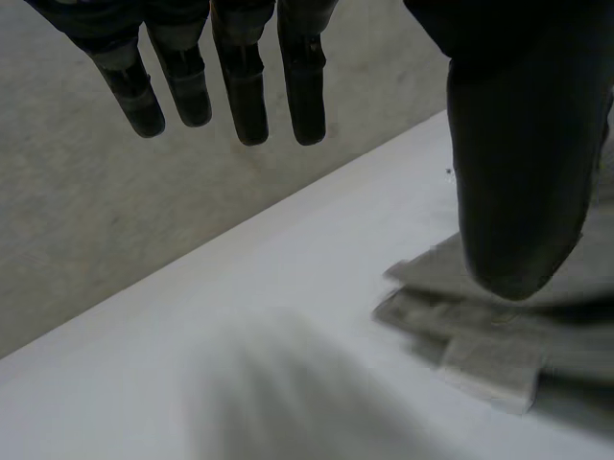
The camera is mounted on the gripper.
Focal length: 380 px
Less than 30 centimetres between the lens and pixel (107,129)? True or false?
False

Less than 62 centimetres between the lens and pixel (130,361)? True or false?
True

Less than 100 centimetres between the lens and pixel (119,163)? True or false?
True

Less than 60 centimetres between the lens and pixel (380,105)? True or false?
False

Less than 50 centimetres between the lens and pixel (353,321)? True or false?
True

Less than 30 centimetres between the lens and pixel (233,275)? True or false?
False

